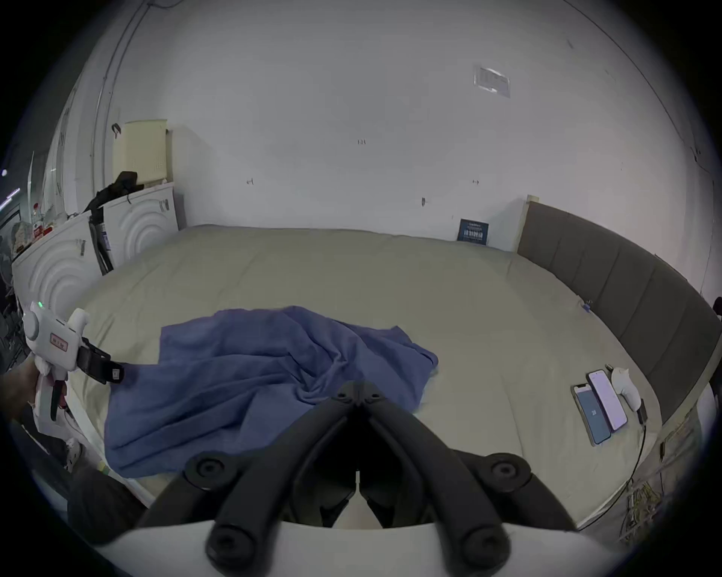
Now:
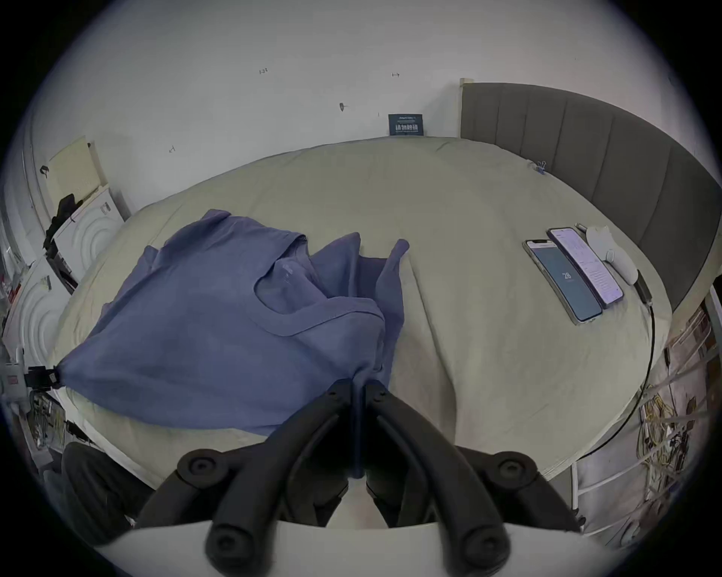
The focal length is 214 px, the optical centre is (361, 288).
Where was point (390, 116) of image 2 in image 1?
[462, 221]
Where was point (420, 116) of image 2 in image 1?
[486, 225]
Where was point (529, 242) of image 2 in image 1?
[575, 387]
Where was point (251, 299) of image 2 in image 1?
hidden
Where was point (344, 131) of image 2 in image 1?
[419, 225]
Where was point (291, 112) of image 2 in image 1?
[377, 193]
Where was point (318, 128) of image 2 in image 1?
[397, 216]
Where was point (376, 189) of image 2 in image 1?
[475, 323]
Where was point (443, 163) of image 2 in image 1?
[516, 296]
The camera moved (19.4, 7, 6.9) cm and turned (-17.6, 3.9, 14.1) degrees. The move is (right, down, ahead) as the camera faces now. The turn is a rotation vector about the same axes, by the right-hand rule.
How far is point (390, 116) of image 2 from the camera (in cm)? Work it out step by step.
Same point in image 1: (462, 221)
Lens distortion: too large to triangulate
Estimated depth ≈ 83.3 cm
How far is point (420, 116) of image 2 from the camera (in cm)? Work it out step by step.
Same point in image 1: (486, 225)
Lens distortion: too large to triangulate
Estimated depth ≈ 83.1 cm
